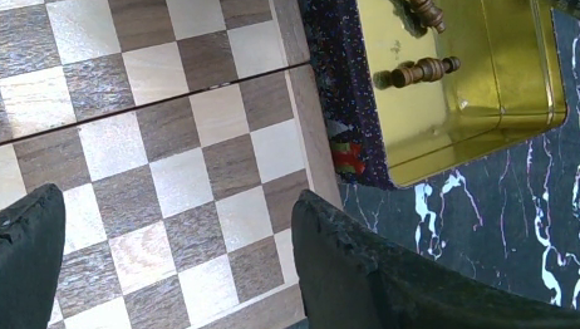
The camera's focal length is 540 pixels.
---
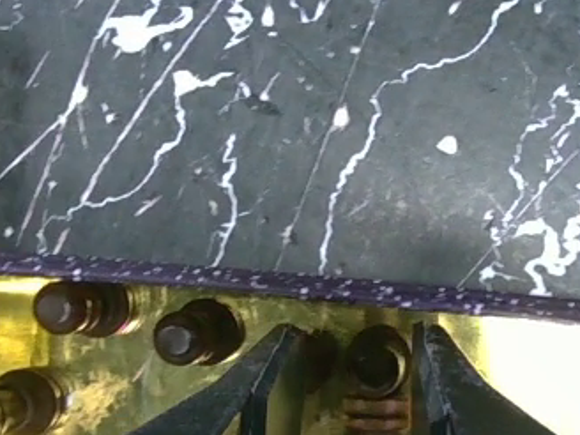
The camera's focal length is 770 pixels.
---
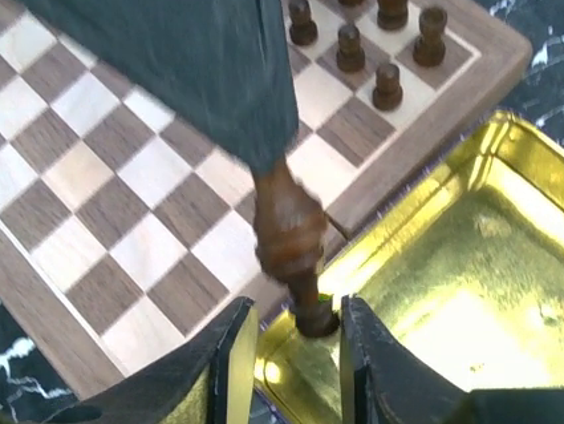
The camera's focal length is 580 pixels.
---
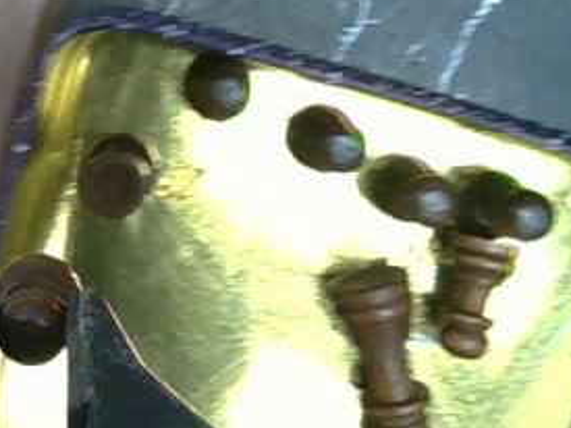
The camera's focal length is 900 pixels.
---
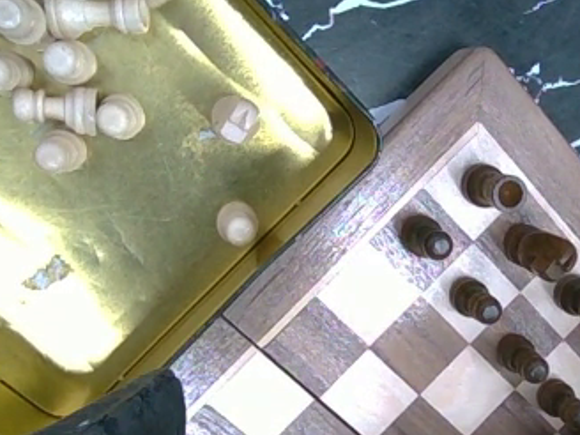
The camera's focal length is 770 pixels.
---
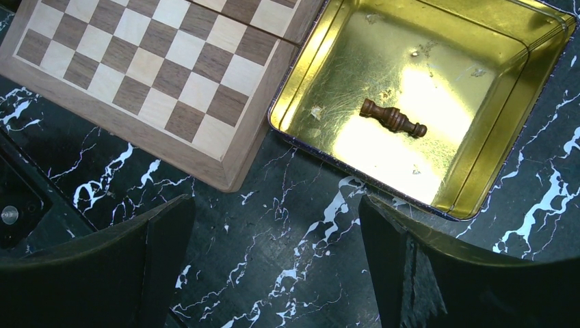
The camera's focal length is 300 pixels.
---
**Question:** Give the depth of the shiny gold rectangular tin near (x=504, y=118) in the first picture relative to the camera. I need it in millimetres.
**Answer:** approx. 440 mm

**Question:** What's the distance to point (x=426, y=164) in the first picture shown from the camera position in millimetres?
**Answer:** approx. 384 mm

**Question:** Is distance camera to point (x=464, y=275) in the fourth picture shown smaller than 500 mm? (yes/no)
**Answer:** yes

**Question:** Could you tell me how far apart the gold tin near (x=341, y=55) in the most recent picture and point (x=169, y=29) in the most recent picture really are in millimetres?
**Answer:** approx. 164 mm

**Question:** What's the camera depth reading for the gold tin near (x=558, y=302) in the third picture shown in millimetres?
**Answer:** approx. 269 mm

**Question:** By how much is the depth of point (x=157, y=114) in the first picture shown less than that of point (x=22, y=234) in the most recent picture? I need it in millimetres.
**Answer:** 43 mm

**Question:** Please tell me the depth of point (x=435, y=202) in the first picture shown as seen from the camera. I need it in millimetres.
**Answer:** approx. 424 mm

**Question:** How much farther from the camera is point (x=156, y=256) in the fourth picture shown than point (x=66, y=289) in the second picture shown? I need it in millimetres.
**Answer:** 50 mm

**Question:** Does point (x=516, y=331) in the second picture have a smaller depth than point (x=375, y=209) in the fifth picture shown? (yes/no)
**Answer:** yes

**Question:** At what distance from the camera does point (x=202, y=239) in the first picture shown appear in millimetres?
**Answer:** approx. 288 mm

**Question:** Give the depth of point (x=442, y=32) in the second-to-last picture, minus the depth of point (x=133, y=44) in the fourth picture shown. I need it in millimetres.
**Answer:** 109 mm

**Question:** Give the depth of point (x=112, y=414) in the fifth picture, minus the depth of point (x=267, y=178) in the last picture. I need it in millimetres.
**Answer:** -163 mm

